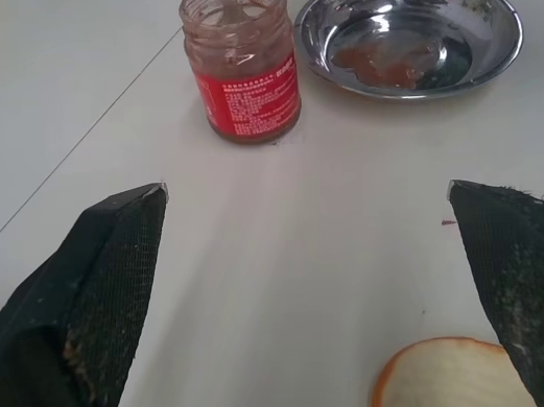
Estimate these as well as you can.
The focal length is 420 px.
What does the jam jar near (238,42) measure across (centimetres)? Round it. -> around 5 centimetres
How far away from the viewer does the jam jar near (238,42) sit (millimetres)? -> around 194 millimetres
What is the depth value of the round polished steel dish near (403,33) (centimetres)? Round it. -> around 29 centimetres
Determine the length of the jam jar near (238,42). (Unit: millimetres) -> around 79 millimetres
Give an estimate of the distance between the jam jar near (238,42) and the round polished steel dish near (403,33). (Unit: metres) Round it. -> around 0.15 metres
